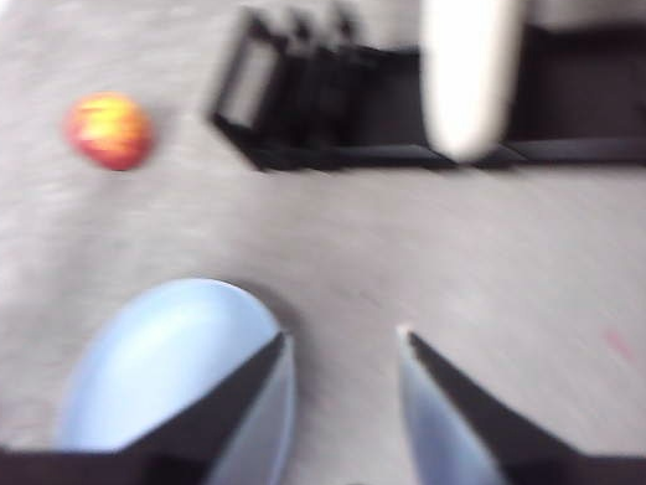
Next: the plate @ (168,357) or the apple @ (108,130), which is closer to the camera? plate
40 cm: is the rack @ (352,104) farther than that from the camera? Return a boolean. True
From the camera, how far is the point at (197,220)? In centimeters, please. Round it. 51
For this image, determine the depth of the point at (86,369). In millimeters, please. 483
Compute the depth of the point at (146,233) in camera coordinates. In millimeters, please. 532
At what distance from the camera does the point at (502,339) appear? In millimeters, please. 347
